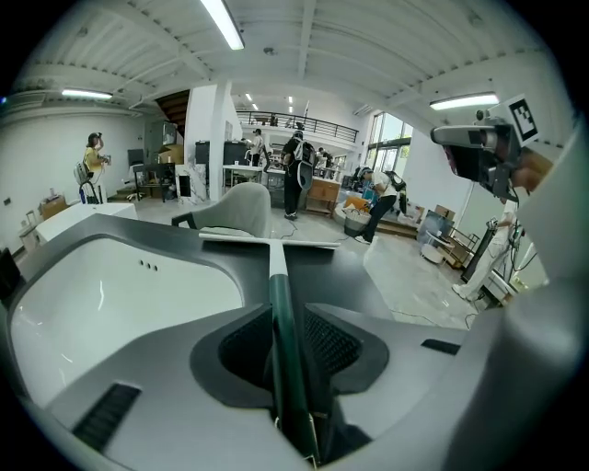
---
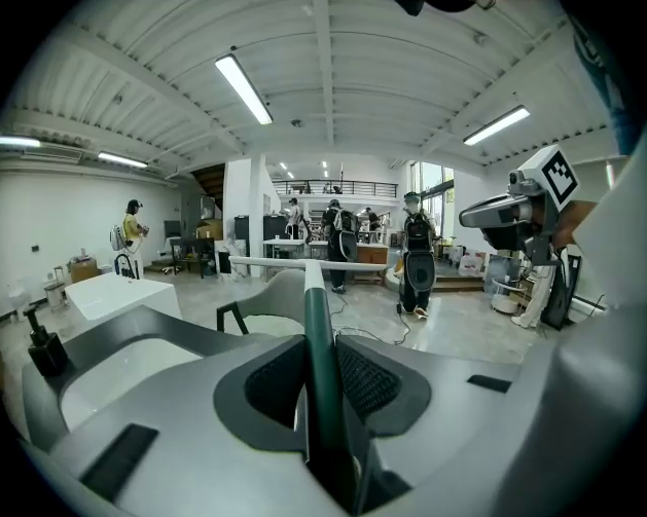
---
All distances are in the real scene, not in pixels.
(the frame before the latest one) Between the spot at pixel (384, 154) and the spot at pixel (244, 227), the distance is 24.2 ft.
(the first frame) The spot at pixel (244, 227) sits 2.6 ft from the camera.
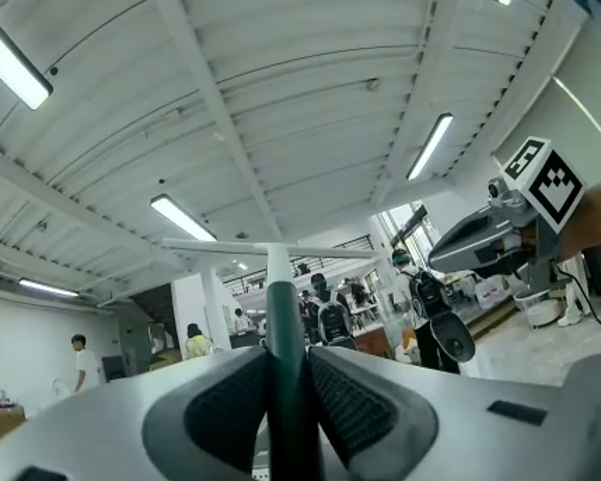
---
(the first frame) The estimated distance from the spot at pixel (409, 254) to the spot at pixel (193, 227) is 10.6 ft.
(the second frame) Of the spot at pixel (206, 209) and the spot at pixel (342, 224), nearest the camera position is the spot at pixel (342, 224).
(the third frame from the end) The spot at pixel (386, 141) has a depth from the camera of 16.2 ft.
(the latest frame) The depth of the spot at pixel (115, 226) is 7.3 ft.
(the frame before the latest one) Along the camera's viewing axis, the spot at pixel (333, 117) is 6.5 ft out.
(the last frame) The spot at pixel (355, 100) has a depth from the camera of 6.1 ft.
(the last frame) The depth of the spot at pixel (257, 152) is 7.0 ft.
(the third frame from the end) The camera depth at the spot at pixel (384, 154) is 17.3 ft.
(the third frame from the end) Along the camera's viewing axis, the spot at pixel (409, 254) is 7.3 ft out.
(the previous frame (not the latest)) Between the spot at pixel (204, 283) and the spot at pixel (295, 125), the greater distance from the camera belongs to the spot at pixel (204, 283).
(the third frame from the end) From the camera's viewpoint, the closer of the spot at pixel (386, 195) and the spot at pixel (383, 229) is the spot at pixel (386, 195).
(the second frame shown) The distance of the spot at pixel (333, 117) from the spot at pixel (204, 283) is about 12.7 ft.
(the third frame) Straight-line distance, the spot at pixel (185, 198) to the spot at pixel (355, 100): 7.2 ft.
